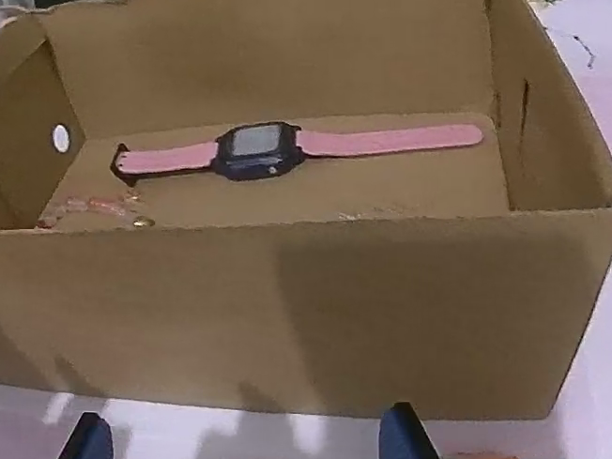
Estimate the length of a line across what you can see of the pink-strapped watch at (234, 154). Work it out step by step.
Actual size: about 21.4 cm
Opposite edges: (112, 172), (451, 124)
Size in pixels = sqrt((451 - 112)^2 + (172 - 124)^2) = 342 px
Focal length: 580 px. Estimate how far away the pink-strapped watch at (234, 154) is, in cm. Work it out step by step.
Depth = focal length * actual size / size in pixels = 580 * 21.4 / 342 = 36.3 cm
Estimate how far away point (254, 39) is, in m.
0.332
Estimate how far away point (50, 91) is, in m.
0.370
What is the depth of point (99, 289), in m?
0.185
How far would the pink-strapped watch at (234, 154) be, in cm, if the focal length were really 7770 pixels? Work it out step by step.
Depth = focal length * actual size / size in pixels = 7770 * 21.4 / 342 = 486.2 cm
